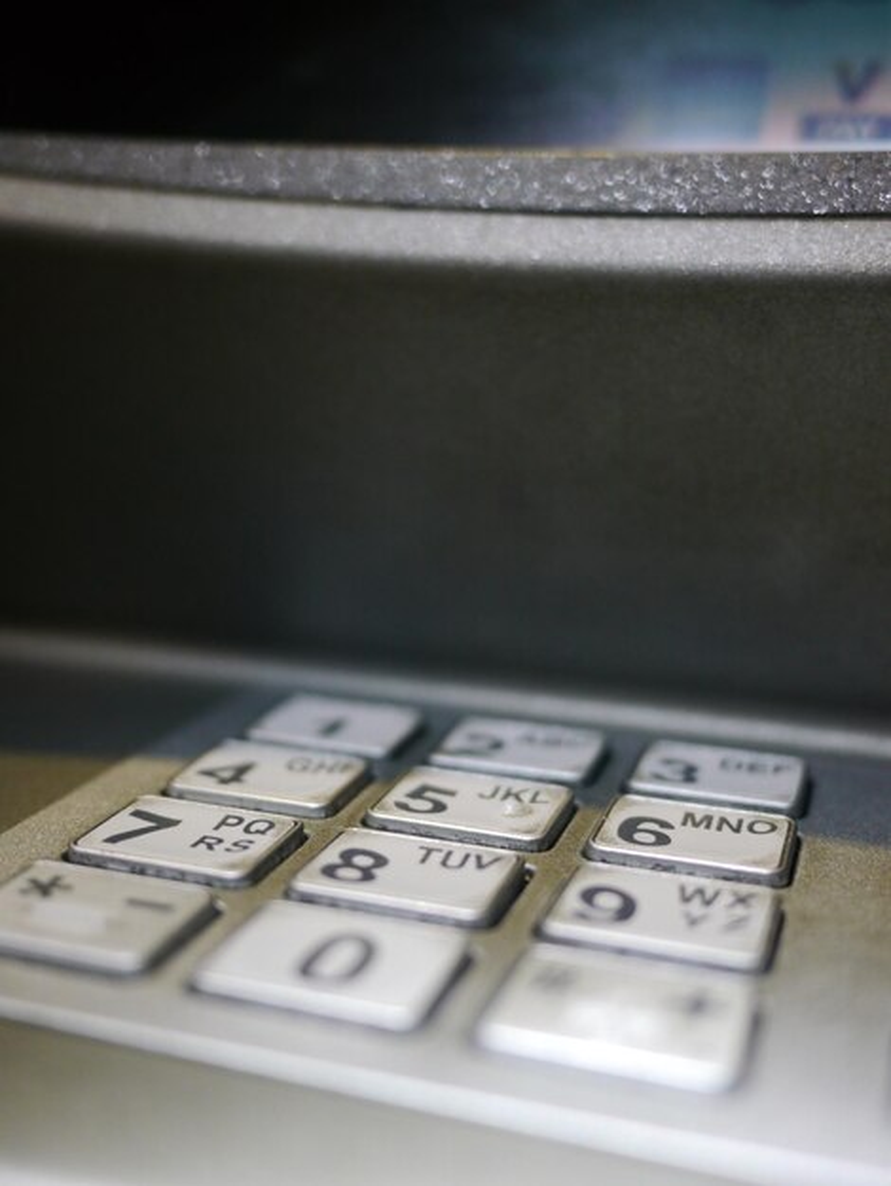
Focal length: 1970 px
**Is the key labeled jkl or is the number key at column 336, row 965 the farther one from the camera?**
the key labeled jkl

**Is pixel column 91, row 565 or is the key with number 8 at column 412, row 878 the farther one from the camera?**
pixel column 91, row 565

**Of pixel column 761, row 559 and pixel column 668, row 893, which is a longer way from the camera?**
pixel column 761, row 559

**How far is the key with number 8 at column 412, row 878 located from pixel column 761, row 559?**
about 51 mm

